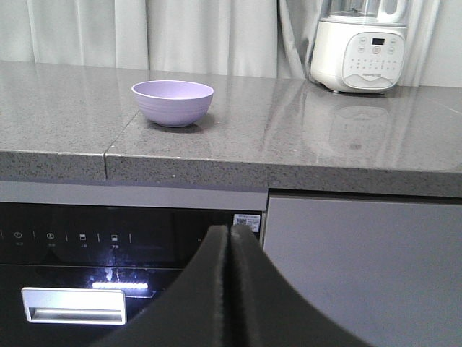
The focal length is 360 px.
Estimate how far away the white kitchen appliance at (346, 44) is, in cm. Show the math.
Actual size ≈ 21.5 cm
Edges: (315, 42), (404, 48)
Size in pixels = sqrt((404 - 315)^2 + (48 - 42)^2) = 89 px
Depth = focal length * actual size / size in pixels = 360 * 21.5 / 89 = 87.0 cm
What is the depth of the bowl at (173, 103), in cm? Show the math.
Actual size ≈ 11.2 cm
Edges: (138, 103), (210, 103)
Size in pixels = 210 - 138 = 72 px
Depth = focal length * actual size / size in pixels = 360 * 11.2 / 72 = 56.0 cm
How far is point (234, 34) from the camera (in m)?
1.03
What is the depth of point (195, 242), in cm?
55.3
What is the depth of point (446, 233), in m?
0.55
